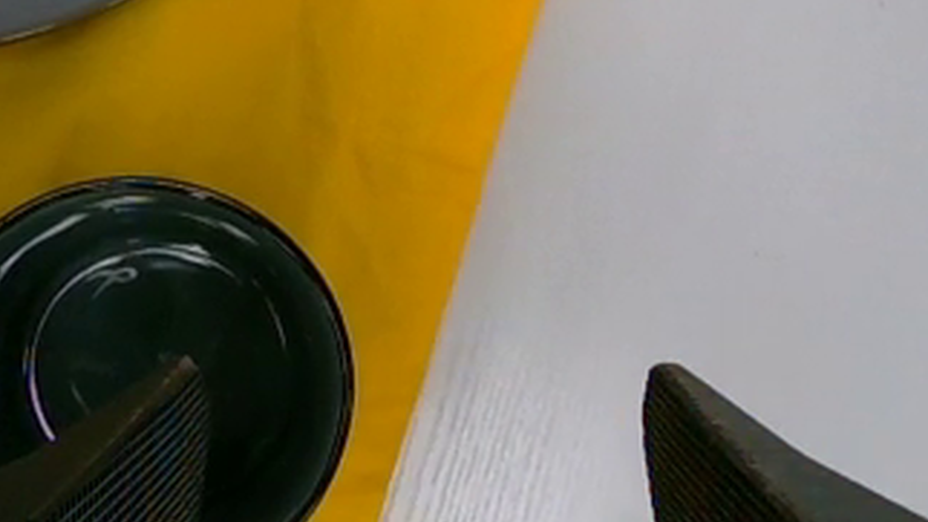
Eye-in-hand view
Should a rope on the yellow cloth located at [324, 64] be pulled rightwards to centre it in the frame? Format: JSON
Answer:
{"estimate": "yes"}
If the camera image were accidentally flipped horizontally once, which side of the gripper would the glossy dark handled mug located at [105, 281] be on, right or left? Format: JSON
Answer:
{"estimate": "right"}
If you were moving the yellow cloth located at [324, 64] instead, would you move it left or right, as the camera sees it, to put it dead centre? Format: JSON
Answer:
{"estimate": "right"}
